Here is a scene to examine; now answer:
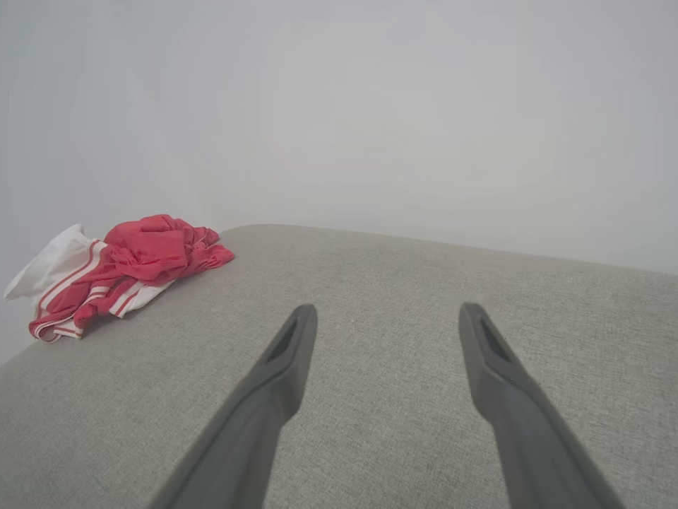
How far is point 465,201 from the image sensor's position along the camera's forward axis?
55.1 centimetres

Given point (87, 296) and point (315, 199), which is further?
point (315, 199)

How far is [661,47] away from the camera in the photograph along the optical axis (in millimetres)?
332

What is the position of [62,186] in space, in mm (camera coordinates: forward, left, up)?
(823, 609, 151)

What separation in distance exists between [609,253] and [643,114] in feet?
0.64

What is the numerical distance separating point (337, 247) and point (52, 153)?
0.72 metres

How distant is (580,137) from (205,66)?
0.69 metres

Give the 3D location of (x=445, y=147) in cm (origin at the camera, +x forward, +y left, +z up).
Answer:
(52.3, -16.6, 16.6)

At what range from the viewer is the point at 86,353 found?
16.21 inches

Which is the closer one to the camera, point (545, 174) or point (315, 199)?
point (545, 174)

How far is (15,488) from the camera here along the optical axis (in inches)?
11.42

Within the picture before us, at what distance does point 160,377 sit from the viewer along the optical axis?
0.34m

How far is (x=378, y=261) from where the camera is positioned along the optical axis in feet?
1.38

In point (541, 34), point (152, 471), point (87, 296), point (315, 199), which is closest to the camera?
point (152, 471)

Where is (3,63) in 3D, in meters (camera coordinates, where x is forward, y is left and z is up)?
(0.704, 0.649, 0.368)

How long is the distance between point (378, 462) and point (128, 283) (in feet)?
1.29

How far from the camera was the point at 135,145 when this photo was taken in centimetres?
92.2

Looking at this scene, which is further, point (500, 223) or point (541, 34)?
point (500, 223)

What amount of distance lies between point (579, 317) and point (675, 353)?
0.219ft

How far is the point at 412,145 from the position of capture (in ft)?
1.81

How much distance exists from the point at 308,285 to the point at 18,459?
29.4 centimetres

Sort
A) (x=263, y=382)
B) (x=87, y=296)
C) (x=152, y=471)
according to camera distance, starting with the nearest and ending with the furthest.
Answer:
1. (x=263, y=382)
2. (x=152, y=471)
3. (x=87, y=296)

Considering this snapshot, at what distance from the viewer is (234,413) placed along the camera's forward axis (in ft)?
0.23
